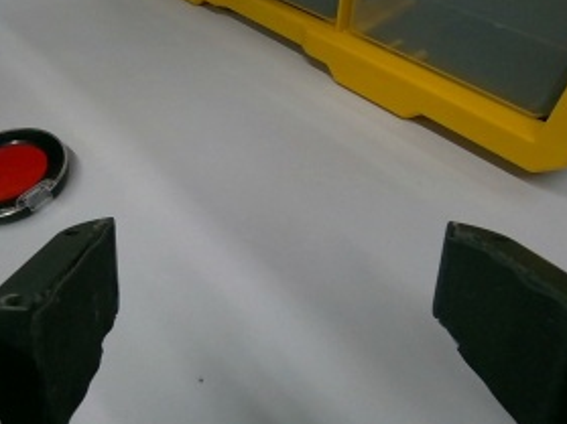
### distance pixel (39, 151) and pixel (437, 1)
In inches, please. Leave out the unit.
8.2

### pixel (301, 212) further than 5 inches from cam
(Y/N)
Y

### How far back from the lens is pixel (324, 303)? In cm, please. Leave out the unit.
17.6

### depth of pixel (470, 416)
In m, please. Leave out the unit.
0.151

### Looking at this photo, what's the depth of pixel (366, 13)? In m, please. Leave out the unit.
0.246

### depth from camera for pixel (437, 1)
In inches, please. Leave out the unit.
8.5

